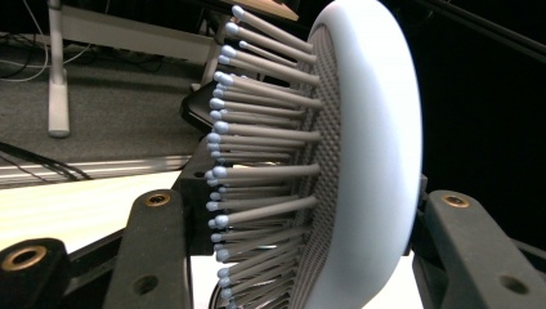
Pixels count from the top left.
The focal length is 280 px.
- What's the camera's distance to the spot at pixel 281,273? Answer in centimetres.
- It's 8 centimetres away.
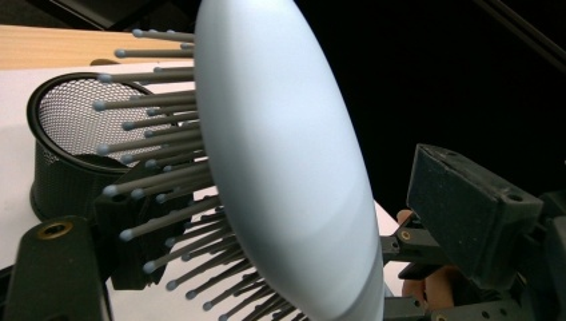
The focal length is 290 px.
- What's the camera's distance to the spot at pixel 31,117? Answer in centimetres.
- It's 16 centimetres away.
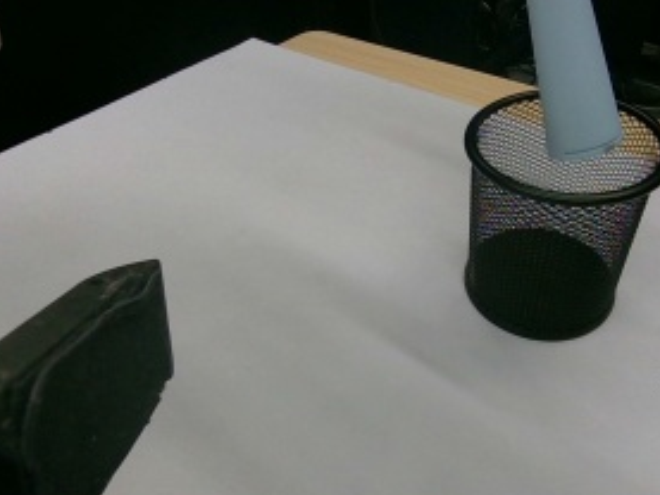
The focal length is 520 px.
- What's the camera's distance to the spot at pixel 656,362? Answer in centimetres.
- It's 24 centimetres away.
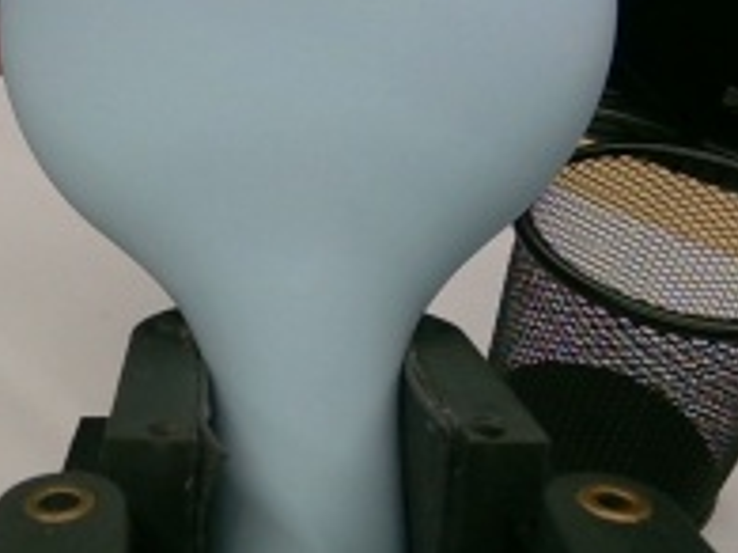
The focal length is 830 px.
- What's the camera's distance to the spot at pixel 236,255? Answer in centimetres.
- It's 9 centimetres away.
